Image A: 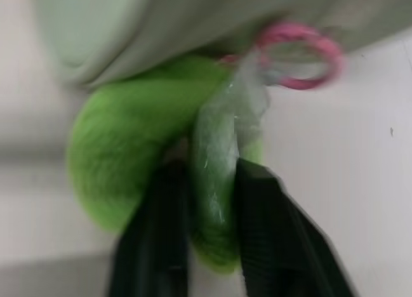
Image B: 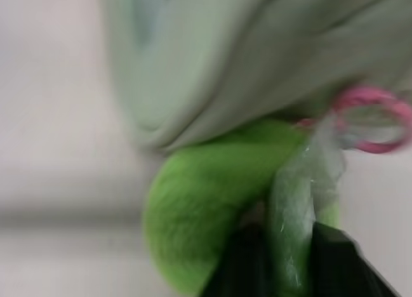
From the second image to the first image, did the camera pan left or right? right
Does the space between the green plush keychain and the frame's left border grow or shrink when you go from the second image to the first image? shrink
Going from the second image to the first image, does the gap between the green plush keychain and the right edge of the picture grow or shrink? grow
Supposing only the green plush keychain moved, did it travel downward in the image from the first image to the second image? yes
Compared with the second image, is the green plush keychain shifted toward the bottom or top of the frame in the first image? top
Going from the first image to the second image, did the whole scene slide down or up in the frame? down
